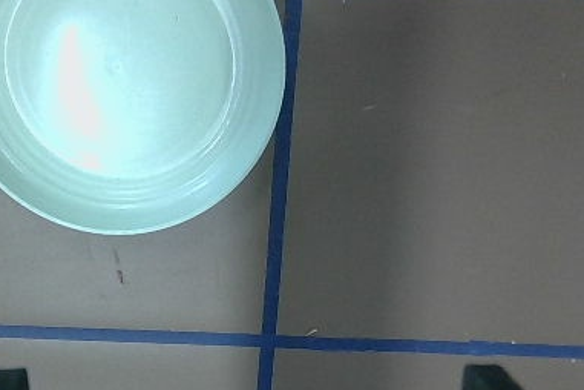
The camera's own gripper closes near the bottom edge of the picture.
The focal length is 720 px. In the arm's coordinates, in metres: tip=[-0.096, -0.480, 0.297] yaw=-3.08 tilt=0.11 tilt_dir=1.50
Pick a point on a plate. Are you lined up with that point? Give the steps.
Plate: at (111, 54)
Where the gripper would land: (228, 126)
Gap right in the image ≈ -0.069 m
Gap up in the image ≈ 0.042 m
Image right, in the arm's axes = (cos(yaw), sin(yaw)) = (cos(-3.08), sin(-3.08)) = (-0.998, -0.062)
Image up, in the arm's axes = (-sin(yaw), cos(yaw)) = (0.062, -0.998)
Move = gap right * image right + gap up * image up = -0.069 * (-0.998, -0.062) + 0.042 * (0.062, -0.998) = (0.071, -0.038) m
Target = tip + move = (-0.096, -0.480) + (0.071, -0.038) = (-0.025, -0.518) m
Distance to move = sqrt(0.071^2 + (-0.038)^2) = 0.081 m
Lined up (within 0.02 m)? 0.081 >= 0.02, so no
